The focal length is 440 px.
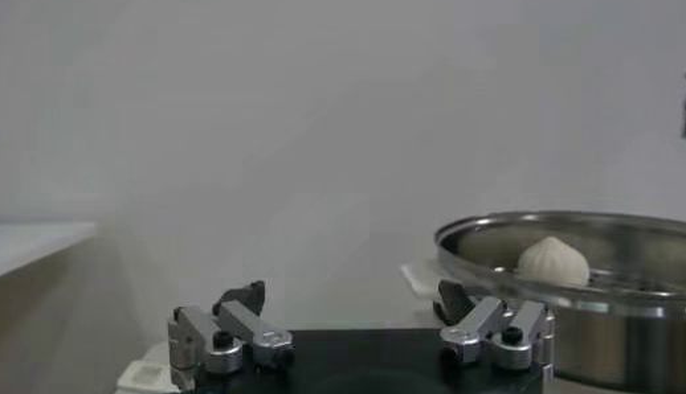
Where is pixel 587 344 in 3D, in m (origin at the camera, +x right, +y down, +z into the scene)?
(0.172, 0.104, 0.311)

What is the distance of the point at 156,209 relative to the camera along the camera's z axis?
27.74 inches

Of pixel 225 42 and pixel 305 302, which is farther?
pixel 305 302

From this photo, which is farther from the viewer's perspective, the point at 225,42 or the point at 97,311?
the point at 97,311

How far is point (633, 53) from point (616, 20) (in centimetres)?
5.9

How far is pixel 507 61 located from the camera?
68.0 cm

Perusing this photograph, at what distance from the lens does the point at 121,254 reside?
2.341 ft

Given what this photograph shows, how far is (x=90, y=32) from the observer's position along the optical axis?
66.0 cm

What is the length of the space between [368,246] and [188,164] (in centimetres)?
32.3

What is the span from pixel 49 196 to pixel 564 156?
2.764 feet

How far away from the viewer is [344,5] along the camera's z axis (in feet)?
2.171

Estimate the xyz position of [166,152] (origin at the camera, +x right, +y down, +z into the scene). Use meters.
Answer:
(-0.286, -0.072, 0.691)

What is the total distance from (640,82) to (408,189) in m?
0.400

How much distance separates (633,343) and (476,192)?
430mm

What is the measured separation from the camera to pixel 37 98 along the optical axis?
67.3 centimetres

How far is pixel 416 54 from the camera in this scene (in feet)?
2.218

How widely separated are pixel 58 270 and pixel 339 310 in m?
0.474

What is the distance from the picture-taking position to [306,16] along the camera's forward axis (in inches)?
26.12

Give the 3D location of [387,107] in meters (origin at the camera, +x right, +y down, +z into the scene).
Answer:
(0.070, -0.141, 0.689)

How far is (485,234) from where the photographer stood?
0.549 m
